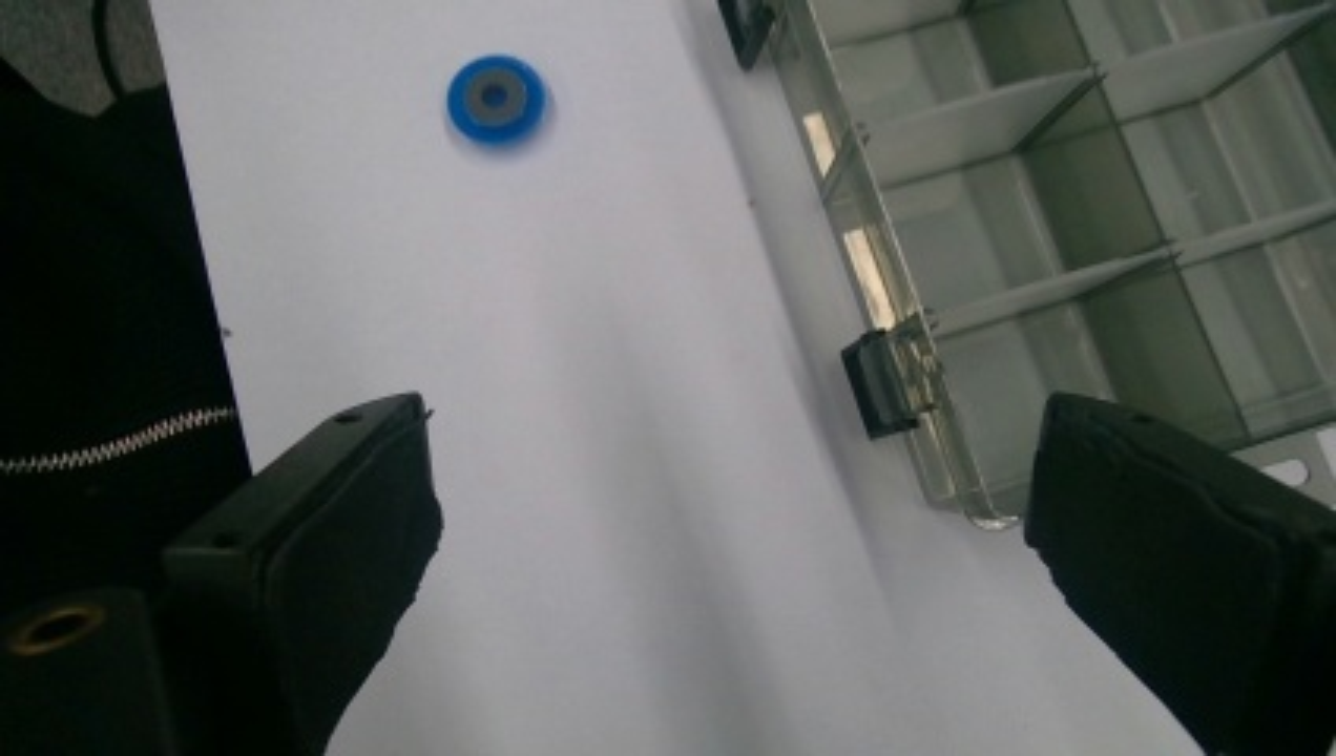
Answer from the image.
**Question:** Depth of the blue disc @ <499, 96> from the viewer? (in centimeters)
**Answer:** Depth: 20.4cm.

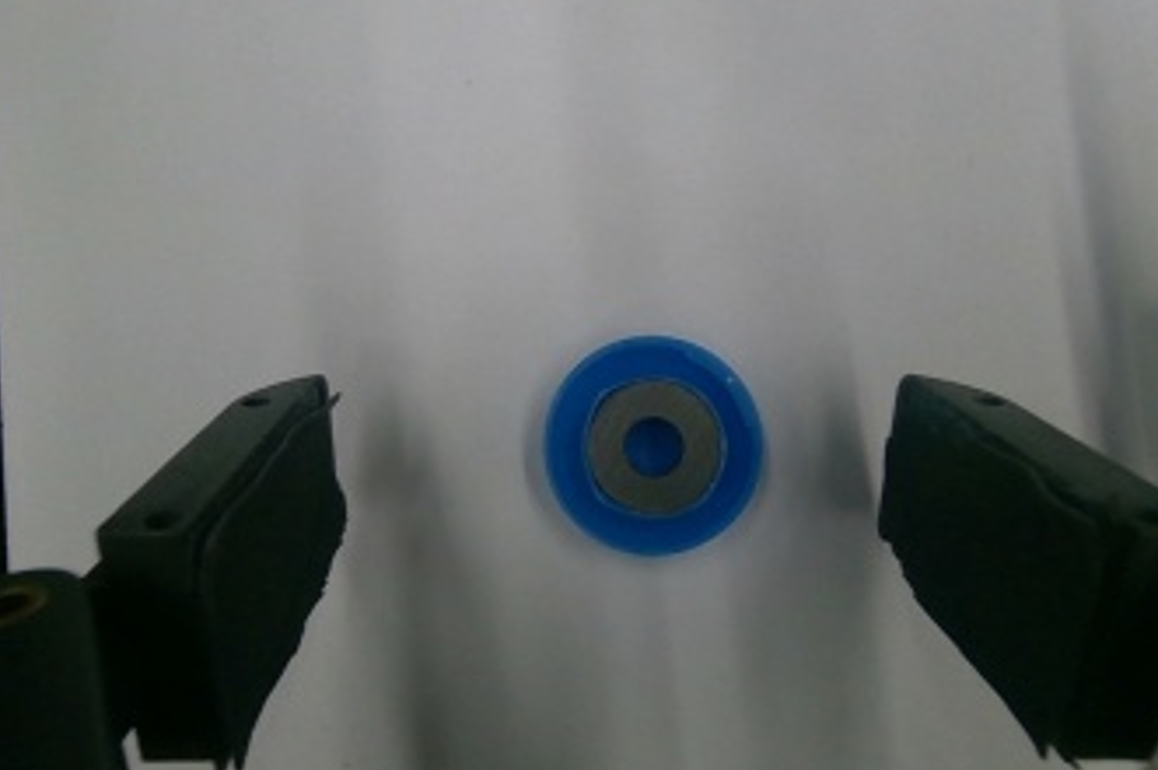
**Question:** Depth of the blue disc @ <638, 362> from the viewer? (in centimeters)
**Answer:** Depth: 10.2cm.

